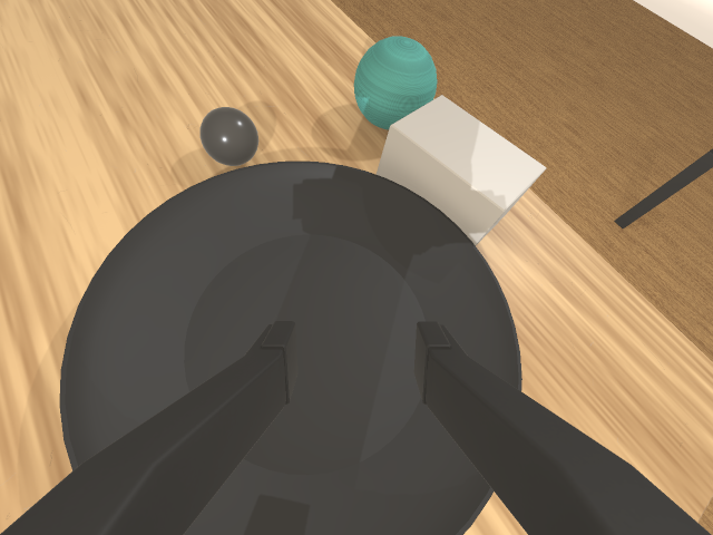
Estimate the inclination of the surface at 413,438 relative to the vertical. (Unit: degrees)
64 degrees.
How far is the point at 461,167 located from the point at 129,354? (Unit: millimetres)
208 mm.
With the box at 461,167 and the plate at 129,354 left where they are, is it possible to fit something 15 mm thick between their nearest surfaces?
No.
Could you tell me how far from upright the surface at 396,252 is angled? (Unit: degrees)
63 degrees.
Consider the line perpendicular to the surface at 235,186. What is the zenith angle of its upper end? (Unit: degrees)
44 degrees.
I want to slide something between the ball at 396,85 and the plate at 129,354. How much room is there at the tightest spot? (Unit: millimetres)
64 mm.
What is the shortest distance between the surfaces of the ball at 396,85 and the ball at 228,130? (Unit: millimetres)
85 mm.
